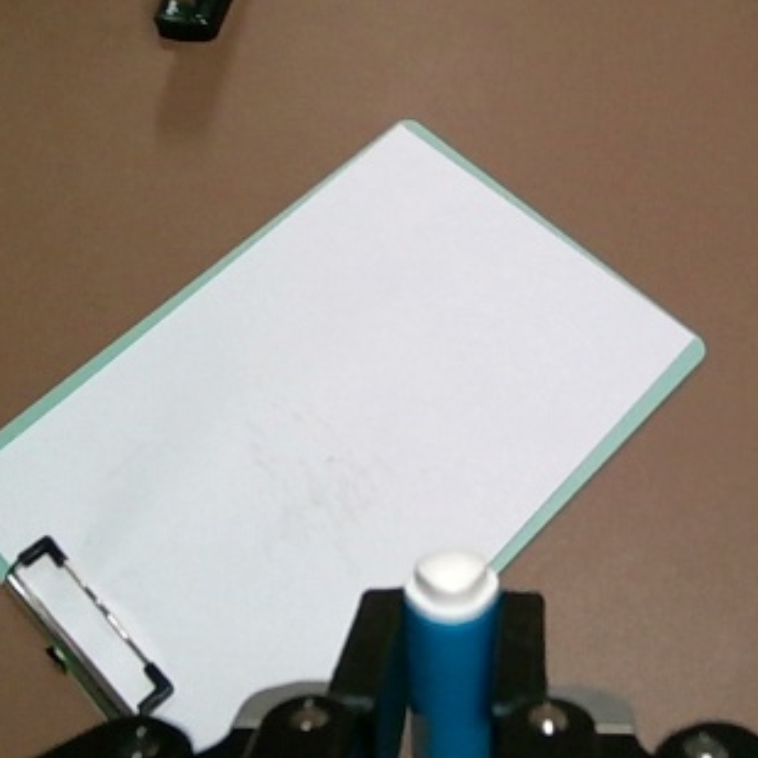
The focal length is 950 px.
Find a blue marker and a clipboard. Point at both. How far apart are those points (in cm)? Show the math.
Blue marker: pixel (451, 592), depth: about 14.4 cm
Clipboard: pixel (407, 367), depth: about 47.0 cm
Gap across the image: about 4.8 cm
Depth gap = 47.0 - 14.4 = 32.6 cm
Straight-line distance = sqrt(gap across the image^2 + depth gap^2) = sqrt(4.8^2 + 32.6^2) = 33.0 cm
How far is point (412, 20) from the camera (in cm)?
59.5
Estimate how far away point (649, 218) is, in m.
0.517
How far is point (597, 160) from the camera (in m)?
0.537
